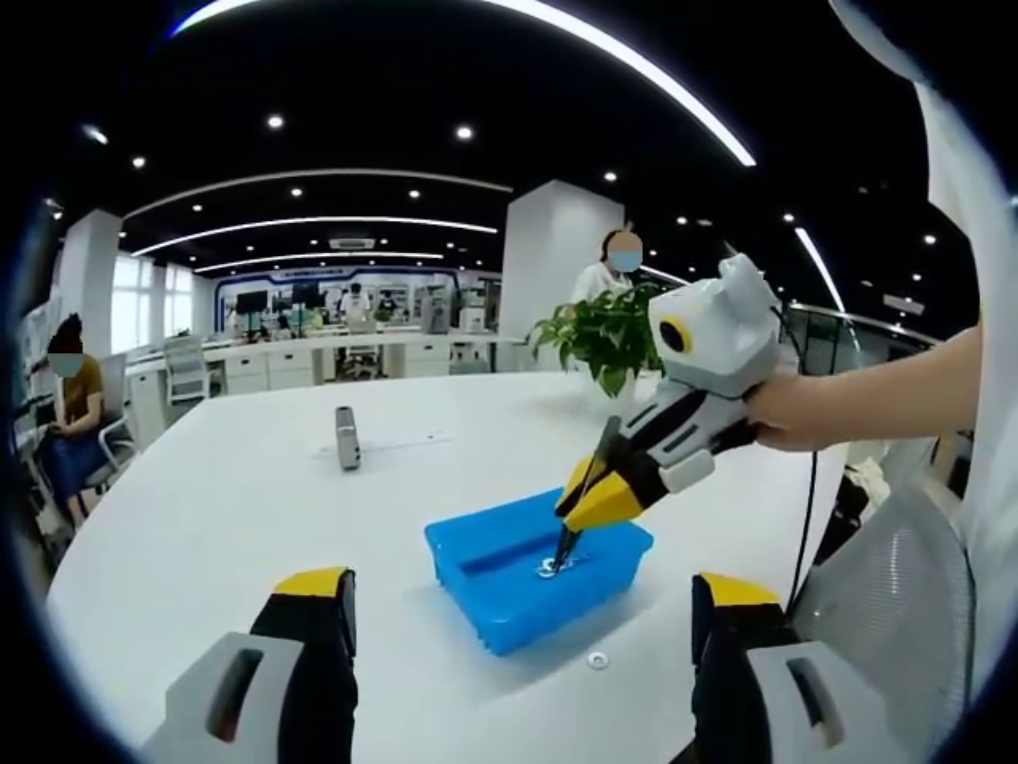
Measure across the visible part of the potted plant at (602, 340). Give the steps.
Physical span ≈ 22.7 cm
Endpoints: (591, 301), (619, 394)
Apparent span = √((619 − 591)² + (394 − 301)²) = 97 px
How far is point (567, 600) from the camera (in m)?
0.214
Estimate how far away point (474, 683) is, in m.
0.169
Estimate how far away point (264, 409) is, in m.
0.661
